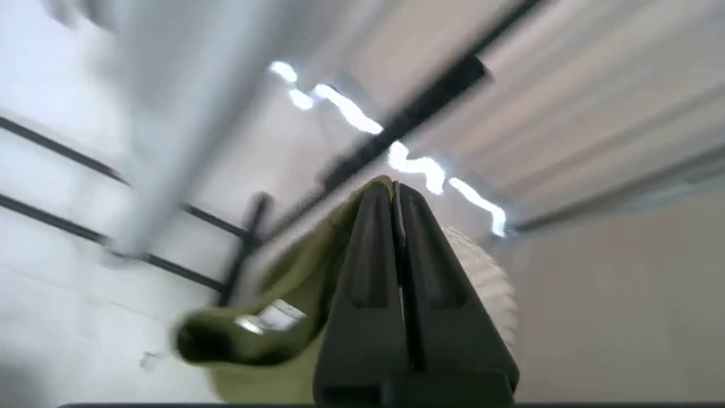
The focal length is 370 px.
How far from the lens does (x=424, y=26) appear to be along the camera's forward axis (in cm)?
107.2

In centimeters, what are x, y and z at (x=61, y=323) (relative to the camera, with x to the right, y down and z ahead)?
(-54.7, 22.5, 67.6)

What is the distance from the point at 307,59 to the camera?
1.159 m

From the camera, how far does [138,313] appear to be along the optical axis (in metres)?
0.749

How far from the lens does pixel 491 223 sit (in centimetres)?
156.7

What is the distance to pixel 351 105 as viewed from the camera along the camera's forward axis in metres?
1.362

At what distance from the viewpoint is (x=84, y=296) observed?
0.711 m

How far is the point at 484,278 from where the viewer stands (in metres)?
0.769

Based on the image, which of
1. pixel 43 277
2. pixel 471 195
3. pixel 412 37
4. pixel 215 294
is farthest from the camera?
pixel 471 195

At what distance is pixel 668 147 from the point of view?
122.9cm

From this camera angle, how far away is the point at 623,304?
100.3 cm

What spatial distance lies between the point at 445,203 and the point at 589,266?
531 mm

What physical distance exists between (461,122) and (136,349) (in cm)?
114.6

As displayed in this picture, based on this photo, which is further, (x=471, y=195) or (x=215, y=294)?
(x=471, y=195)

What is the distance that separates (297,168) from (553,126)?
0.876 m

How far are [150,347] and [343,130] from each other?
0.861 metres

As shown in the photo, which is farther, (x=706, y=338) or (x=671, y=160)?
(x=671, y=160)

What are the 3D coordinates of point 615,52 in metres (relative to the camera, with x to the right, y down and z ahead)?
(0.720, -0.416, 1.017)

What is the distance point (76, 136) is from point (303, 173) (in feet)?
1.823

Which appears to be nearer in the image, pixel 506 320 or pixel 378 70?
pixel 506 320

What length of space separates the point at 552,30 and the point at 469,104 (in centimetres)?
32.3

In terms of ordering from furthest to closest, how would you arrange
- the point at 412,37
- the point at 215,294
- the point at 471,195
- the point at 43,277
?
the point at 471,195 > the point at 412,37 > the point at 215,294 > the point at 43,277

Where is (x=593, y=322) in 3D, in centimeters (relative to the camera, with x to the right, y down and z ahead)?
(67.4, 34.5, 104.2)
